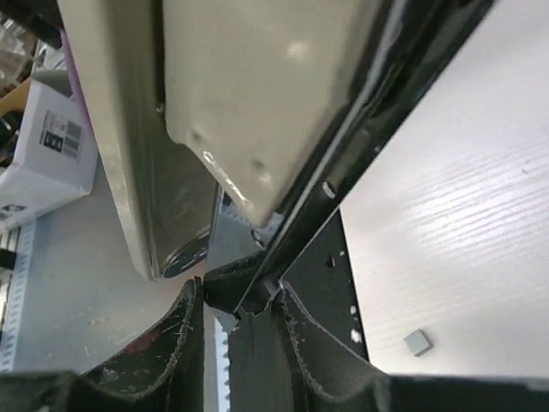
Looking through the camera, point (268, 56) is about 2.6 inches away.
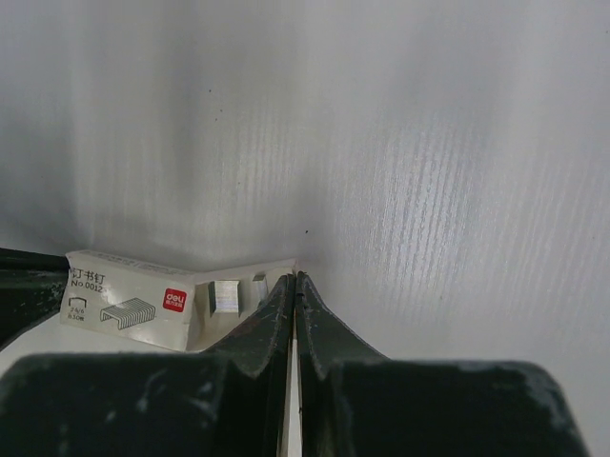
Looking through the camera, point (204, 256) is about 6.2 inches away.
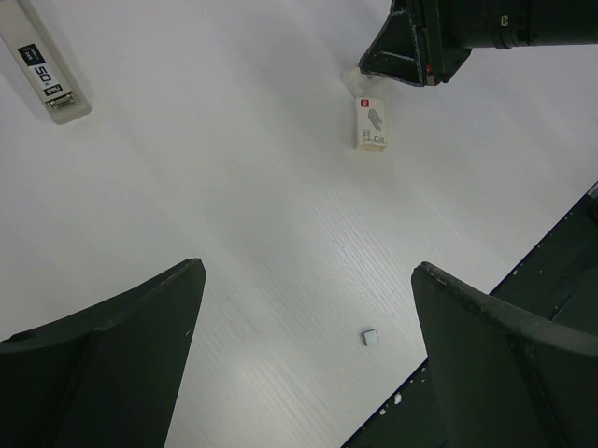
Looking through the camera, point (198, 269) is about 5.7 inches away.
